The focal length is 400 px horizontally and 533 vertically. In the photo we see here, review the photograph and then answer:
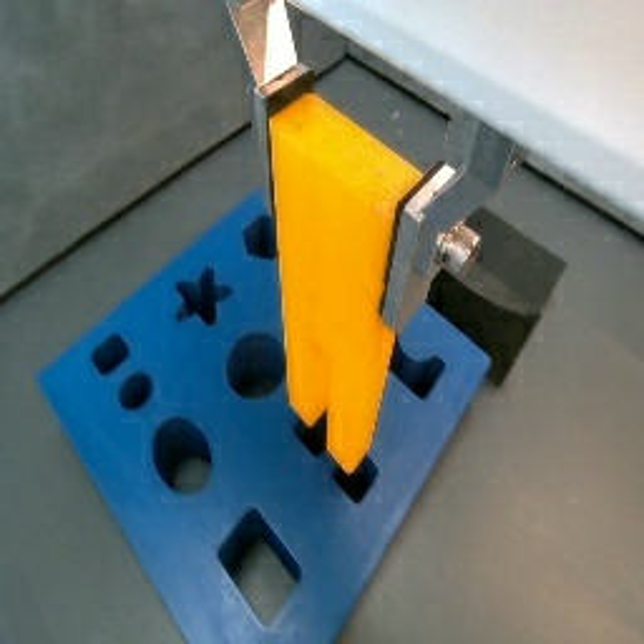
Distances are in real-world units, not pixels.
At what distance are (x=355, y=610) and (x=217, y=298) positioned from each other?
0.192 meters

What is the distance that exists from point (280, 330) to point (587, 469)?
0.803 ft

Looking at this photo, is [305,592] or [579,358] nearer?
[305,592]

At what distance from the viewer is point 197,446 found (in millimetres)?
275

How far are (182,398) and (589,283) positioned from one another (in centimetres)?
38.5

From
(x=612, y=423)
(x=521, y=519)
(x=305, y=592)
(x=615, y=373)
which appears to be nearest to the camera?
(x=305, y=592)

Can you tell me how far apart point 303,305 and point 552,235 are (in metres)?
0.366

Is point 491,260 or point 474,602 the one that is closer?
point 474,602

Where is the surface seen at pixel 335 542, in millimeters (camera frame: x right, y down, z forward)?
(12, 92, 221)

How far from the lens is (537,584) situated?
0.258 m

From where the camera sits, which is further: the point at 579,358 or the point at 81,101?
the point at 81,101

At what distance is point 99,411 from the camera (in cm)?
25.3

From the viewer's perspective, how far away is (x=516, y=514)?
279mm

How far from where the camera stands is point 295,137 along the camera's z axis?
0.402 ft

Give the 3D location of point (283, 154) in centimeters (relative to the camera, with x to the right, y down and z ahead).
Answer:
(-1.0, -4.1, 12.8)

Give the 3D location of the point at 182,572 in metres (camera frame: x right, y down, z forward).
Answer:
(-0.071, 0.100, 0.211)

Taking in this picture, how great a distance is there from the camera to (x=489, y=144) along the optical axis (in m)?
0.088

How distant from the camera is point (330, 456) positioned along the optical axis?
0.798 feet

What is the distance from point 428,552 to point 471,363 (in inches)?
4.01

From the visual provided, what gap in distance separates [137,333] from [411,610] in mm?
233

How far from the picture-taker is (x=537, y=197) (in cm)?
44.3

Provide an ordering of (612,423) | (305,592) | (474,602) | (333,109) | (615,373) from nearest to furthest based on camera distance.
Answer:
1. (333,109)
2. (305,592)
3. (474,602)
4. (612,423)
5. (615,373)

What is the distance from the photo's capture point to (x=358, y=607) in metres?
0.251
